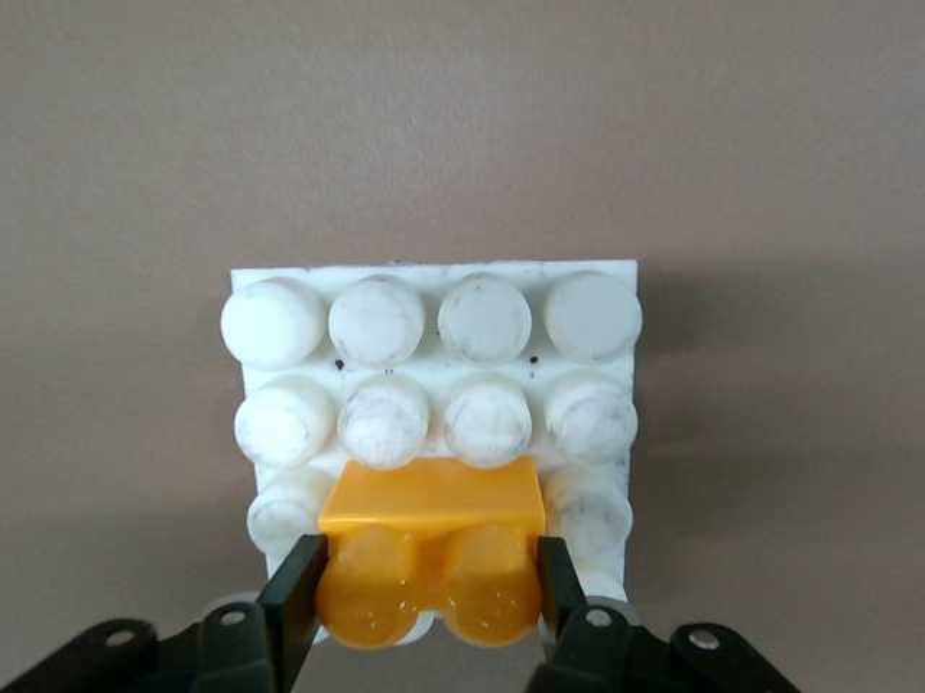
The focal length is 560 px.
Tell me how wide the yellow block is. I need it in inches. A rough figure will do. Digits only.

2

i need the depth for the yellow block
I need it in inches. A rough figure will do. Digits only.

6

